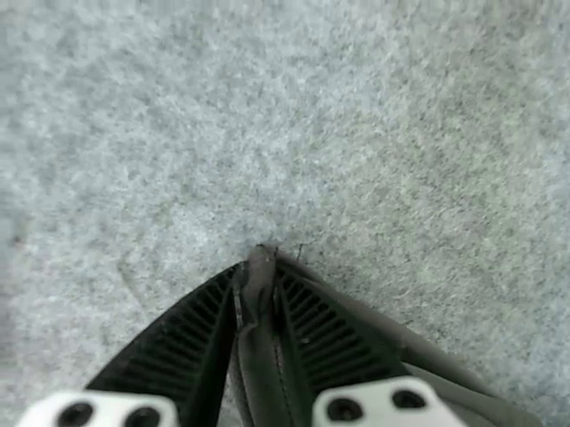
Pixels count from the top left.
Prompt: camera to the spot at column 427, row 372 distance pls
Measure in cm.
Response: Looks like 13.8 centimetres.

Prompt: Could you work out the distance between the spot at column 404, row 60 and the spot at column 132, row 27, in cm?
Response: I'd say 7.4 centimetres.

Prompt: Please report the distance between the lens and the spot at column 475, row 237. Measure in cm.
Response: It's 13.5 centimetres away.

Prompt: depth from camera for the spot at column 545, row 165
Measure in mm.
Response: 132 millimetres.

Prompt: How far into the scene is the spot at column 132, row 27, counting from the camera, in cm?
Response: 10.3 centimetres or so.

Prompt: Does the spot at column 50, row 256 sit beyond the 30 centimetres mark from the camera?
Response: No

